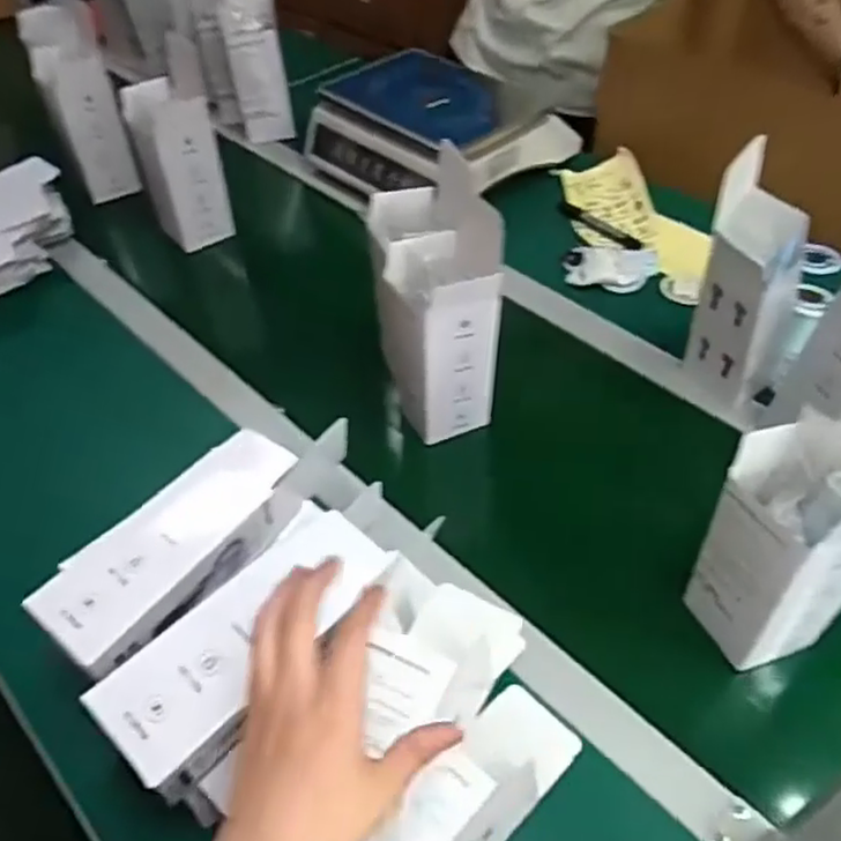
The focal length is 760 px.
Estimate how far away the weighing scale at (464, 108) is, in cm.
107.8
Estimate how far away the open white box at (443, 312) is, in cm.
73.8
